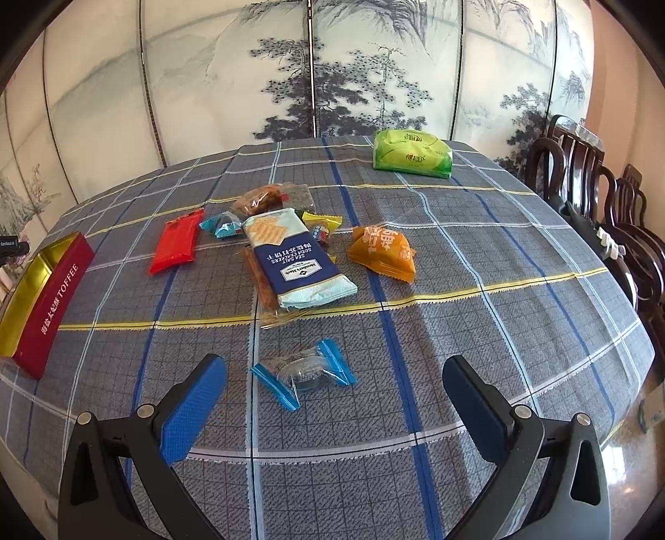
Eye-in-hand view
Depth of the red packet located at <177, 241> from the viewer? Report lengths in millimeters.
Around 260 millimetres.

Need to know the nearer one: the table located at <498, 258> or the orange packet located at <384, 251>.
The orange packet is nearer the lens.

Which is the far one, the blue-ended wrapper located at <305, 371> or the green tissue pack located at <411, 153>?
The green tissue pack is farther.

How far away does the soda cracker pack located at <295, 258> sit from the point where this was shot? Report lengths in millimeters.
About 204 millimetres.

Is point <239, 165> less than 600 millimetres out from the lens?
yes

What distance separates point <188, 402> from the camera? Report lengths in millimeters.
69 millimetres or so.

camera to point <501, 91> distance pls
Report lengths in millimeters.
Point <501, 91> sits about 595 millimetres away.

